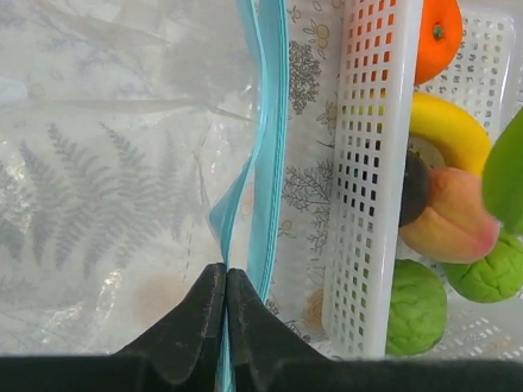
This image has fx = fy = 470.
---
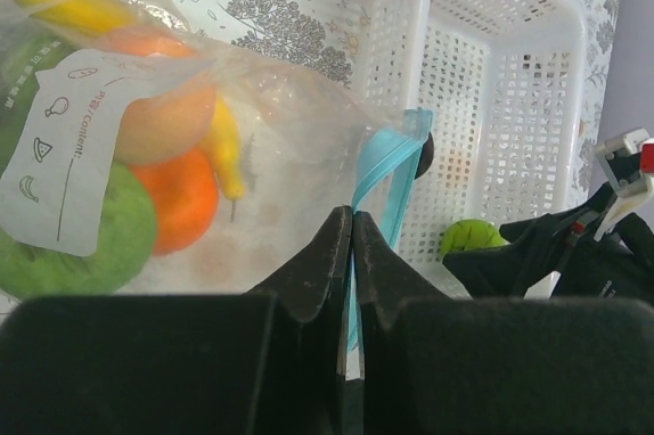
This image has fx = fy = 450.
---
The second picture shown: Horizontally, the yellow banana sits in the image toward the left.
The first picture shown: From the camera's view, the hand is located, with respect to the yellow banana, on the left.
